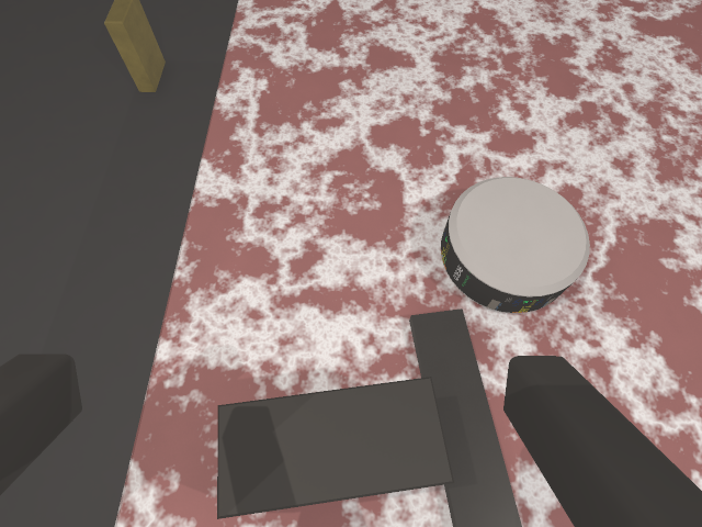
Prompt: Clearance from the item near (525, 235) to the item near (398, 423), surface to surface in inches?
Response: 3.0

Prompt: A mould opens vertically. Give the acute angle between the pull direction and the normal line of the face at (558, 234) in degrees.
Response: 0

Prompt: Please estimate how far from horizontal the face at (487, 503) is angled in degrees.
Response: 0

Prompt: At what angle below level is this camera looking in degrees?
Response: 62

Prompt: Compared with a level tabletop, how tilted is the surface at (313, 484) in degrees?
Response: 0

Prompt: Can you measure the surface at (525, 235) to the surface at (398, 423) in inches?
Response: 5.7

